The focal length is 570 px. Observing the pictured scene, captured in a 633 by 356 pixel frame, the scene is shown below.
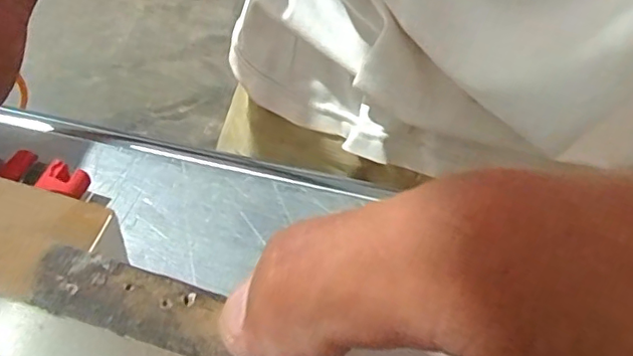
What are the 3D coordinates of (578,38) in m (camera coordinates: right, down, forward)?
(0.109, -0.059, 0.260)

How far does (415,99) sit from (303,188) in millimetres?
127

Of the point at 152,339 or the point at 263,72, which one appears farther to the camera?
the point at 263,72

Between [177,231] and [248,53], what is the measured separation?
0.710 feet

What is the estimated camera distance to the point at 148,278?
0.384 ft

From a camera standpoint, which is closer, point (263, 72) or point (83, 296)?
point (83, 296)

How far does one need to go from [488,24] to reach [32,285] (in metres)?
0.25

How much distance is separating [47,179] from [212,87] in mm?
1448

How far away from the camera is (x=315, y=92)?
42.0 cm

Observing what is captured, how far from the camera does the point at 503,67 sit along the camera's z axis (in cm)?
30.3

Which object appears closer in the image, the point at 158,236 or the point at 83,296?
the point at 83,296

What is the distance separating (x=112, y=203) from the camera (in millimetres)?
254

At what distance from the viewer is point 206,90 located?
5.370ft

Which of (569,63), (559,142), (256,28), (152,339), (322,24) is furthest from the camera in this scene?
(256,28)

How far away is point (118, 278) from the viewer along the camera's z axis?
0.379 feet

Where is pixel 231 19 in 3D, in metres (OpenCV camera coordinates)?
(-0.298, -0.546, 1.930)

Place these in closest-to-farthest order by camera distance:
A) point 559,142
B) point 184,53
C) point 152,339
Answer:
point 152,339, point 559,142, point 184,53

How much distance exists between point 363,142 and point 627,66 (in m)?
0.18

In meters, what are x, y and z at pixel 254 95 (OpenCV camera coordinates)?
(-0.049, -0.064, 0.435)

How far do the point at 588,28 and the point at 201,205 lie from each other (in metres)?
0.18

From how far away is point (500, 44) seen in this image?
0.976 ft

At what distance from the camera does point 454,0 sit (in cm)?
30.4

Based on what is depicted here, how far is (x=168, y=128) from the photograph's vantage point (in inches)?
59.78
